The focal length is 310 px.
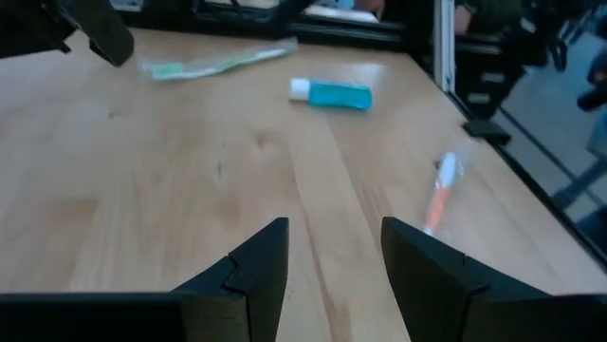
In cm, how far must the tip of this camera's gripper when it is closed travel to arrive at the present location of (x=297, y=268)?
9.6

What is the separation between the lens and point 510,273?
0.724 ft

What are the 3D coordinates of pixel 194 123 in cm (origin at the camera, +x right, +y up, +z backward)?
(-10.1, 4.5, -27.8)

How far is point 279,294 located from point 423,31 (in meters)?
0.485

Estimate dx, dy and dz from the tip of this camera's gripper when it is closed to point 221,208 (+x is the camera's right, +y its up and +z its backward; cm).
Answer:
(-7.0, -0.5, -10.8)

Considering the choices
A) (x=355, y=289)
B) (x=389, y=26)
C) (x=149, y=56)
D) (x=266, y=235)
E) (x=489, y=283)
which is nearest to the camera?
(x=489, y=283)

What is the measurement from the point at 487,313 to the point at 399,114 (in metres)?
0.322

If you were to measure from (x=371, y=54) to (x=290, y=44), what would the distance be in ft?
0.411

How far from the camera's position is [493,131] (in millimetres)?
349

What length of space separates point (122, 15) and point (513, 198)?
1.594 ft

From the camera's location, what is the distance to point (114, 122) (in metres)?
0.261

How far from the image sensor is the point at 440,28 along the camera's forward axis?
427mm

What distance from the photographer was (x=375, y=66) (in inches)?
17.09

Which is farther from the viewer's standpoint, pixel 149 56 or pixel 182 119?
pixel 149 56

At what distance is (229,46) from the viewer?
0.399 meters

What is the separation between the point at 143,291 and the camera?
0.574 feet

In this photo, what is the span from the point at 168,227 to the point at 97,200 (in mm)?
53

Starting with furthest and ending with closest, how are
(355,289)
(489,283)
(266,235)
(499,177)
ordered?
(499,177), (355,289), (266,235), (489,283)

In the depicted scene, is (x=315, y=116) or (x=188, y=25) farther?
(x=188, y=25)

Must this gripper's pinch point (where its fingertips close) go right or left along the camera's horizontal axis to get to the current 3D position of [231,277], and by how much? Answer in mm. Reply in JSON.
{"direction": "left", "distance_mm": 26}

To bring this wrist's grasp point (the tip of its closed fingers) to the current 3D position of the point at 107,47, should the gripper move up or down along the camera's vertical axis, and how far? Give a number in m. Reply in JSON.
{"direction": "up", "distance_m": 0.092}

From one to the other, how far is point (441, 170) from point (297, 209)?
150mm

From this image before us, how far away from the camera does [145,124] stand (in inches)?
10.44

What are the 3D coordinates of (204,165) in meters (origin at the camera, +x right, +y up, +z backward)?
(-0.081, 0.007, -0.244)

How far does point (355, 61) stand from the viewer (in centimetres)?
43.3

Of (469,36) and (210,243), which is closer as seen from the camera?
(210,243)

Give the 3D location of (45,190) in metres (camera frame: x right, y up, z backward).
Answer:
(-0.175, -0.011, -0.204)
